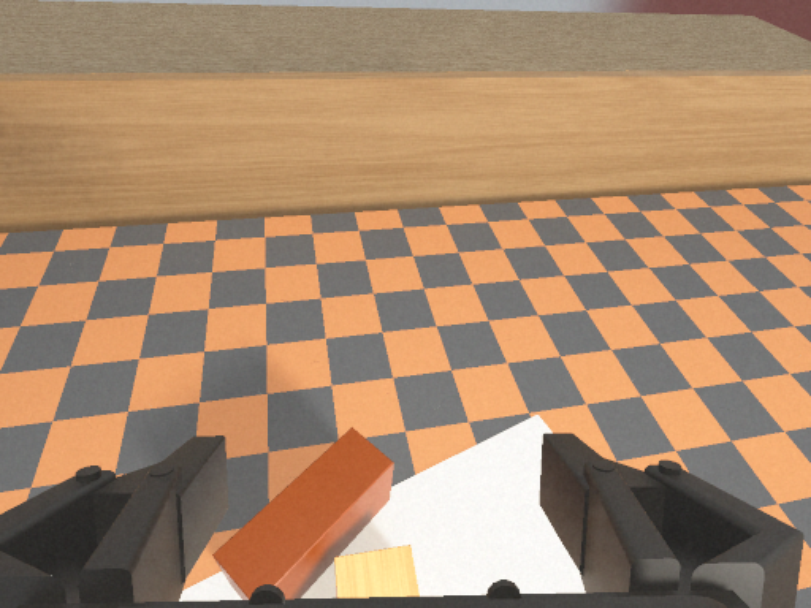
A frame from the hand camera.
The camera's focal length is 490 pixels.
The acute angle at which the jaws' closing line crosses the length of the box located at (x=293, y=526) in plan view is 48 deg.
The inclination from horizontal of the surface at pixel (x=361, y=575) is 0 deg.
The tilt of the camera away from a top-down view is 45 deg.
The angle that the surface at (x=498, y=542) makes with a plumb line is 90 deg.
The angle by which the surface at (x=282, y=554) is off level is 0 deg.
